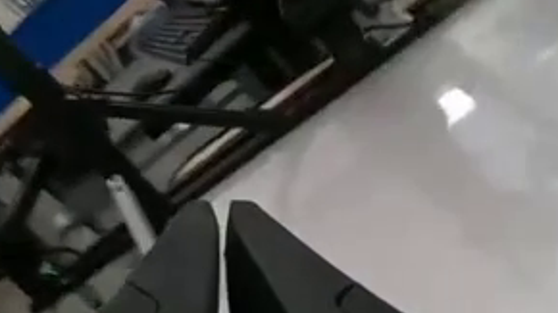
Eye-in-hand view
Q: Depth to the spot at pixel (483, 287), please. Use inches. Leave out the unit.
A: 19.0
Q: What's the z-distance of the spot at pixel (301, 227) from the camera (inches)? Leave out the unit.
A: 27.2
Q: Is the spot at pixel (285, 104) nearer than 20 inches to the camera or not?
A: No.
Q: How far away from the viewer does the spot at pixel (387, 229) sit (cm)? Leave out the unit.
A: 59.4
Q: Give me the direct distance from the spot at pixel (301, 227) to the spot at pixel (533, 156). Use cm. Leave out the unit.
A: 23.9
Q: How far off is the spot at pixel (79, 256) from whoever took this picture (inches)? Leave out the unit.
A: 37.5
